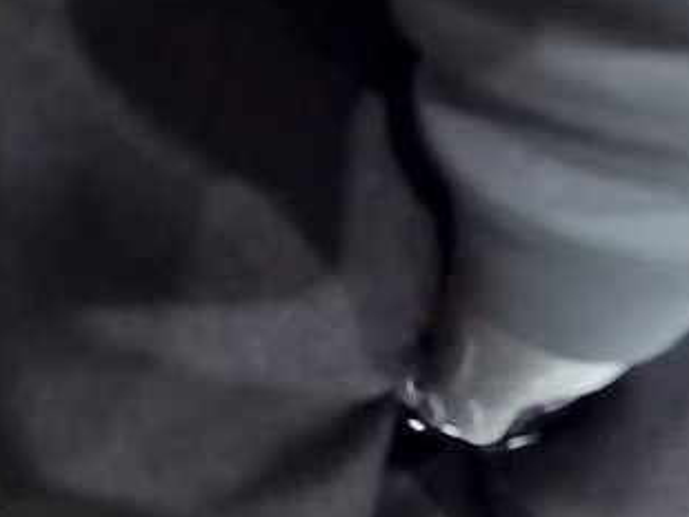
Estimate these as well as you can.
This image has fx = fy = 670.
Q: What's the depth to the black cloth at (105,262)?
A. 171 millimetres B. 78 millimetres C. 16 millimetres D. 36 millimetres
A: B.
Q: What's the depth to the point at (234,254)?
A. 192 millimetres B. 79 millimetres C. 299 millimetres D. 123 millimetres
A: B.
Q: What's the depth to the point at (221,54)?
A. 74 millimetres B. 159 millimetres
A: A.
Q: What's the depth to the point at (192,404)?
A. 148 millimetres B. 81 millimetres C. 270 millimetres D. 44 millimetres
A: B.
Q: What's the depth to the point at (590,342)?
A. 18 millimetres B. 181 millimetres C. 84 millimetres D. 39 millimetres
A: C.
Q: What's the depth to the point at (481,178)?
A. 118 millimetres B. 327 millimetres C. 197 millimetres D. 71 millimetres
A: D.
